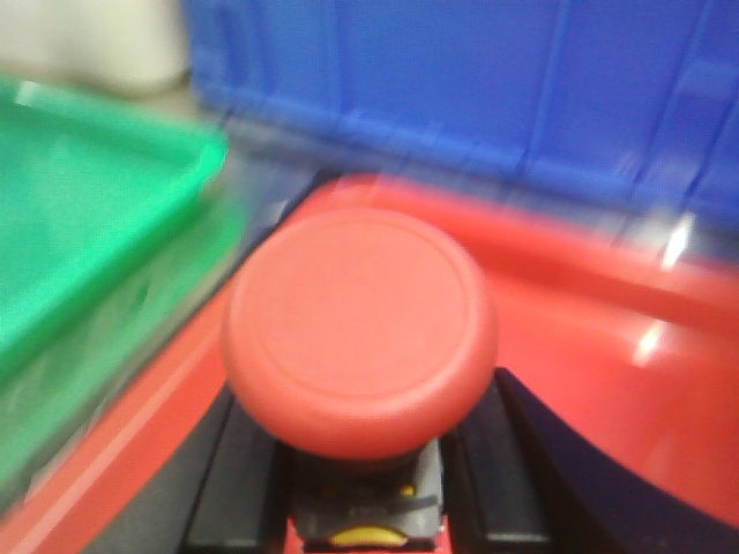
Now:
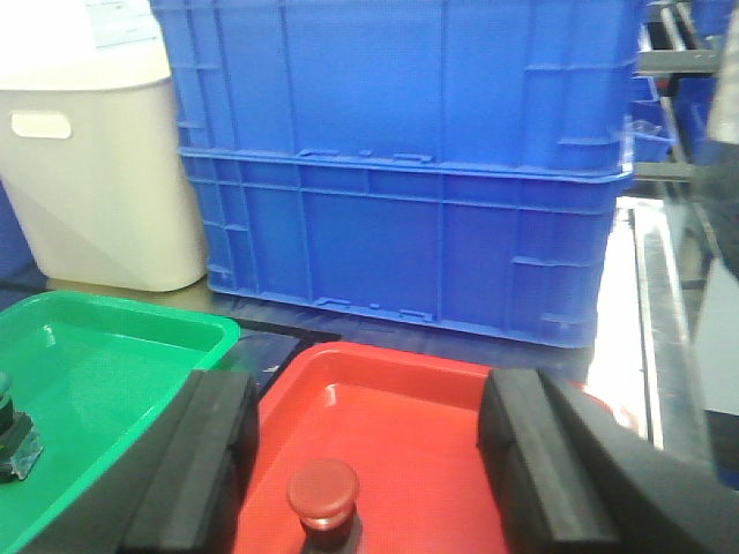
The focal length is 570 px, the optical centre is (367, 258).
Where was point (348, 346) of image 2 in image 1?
[391, 184]
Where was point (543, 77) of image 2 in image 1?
out of view
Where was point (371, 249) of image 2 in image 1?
[440, 35]
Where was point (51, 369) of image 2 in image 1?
out of view
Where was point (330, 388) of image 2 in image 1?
hidden
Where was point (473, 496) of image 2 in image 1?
hidden
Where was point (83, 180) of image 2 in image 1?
out of view
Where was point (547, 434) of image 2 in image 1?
moved
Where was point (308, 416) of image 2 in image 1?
hidden
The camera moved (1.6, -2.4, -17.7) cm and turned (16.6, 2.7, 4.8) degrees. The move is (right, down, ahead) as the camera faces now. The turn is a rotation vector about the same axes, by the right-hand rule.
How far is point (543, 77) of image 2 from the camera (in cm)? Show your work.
Same point in image 1: out of view, so can't triangulate
Depth by eye ≈ 41.6 cm
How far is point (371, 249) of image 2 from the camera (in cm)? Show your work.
Same point in image 1: (440, 35)
Lens distortion: small
With the camera's turn undone = (440, 35) rotated by (-16.6, -2.7, -4.8) degrees = (398, 207)
Disparity in y = 207 - 249 = -42 px
Pixels from centre = 207 - 258 = -51 px
Depth = (focal length × move down - pixels from centre × move ahead) / disparity = (570 × (-2.4) - (-51) × (-17.7)) / (-42) = (-1368 - 902.7) / (-42) = -2270.7 / (-42) = 54.1 cm
